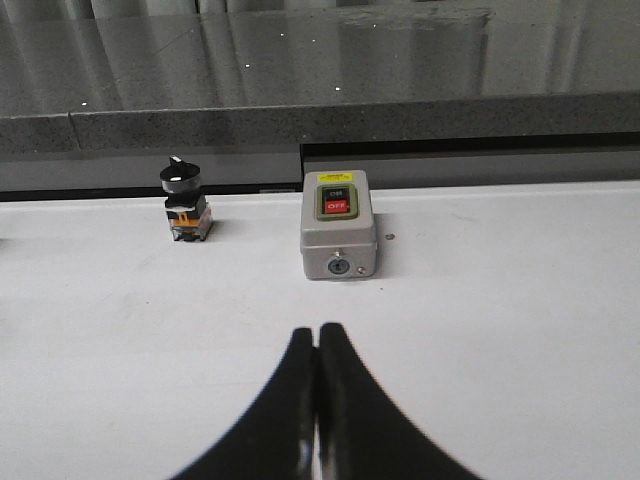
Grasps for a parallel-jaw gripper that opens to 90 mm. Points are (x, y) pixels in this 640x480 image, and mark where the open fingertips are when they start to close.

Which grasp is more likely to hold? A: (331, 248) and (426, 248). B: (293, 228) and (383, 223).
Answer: B

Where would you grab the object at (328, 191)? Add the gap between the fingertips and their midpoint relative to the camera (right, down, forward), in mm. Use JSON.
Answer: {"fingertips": [[293, 228], [383, 224]], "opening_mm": 78, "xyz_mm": [18, -2, 419]}

